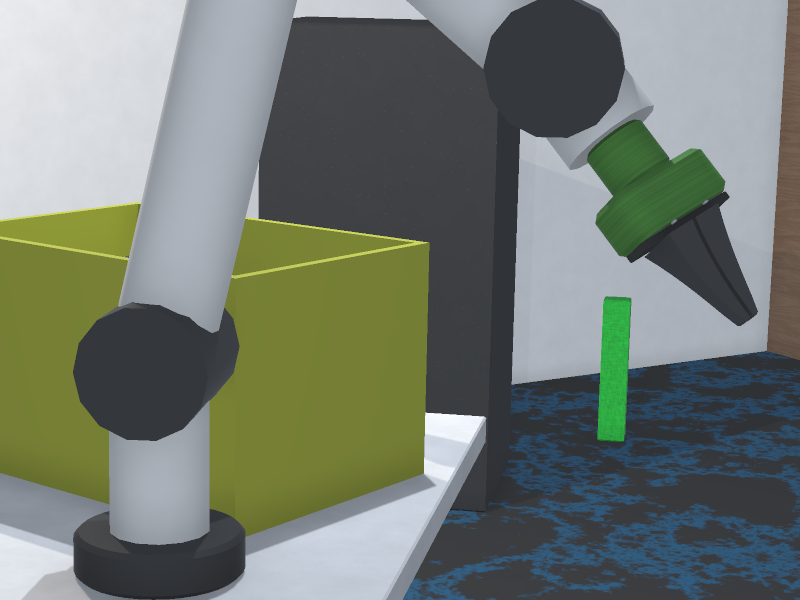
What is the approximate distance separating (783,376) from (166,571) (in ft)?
13.165

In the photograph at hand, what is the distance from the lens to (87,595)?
132.5cm

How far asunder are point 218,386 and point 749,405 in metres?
3.593

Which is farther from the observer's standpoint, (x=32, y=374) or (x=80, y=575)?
(x=32, y=374)

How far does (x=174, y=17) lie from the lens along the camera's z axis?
4.214 m

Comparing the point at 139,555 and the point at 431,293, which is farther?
the point at 431,293

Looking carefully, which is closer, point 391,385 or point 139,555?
point 139,555

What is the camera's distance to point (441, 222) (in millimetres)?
3685

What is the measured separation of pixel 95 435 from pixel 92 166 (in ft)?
8.852

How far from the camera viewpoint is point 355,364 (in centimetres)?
155.5

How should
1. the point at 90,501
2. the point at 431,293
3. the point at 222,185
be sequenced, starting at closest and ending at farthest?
the point at 222,185 → the point at 90,501 → the point at 431,293

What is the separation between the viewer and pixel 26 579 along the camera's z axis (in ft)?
4.450

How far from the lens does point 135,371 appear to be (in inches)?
50.99

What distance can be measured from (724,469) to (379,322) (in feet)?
8.917

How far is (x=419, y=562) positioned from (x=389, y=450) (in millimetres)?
155

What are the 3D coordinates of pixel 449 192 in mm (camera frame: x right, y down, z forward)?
(103, -224, 3670)

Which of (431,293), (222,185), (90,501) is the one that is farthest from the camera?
(431,293)

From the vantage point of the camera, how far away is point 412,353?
162.0cm

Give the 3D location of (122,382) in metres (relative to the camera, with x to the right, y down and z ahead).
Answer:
(-0.204, 0.061, 1.298)

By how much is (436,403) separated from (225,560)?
2.428 meters

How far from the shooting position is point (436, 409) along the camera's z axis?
3760 mm

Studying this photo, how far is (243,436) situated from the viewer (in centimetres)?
144.9

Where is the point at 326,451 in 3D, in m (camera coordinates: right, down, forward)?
(-0.064, 0.132, 1.538)
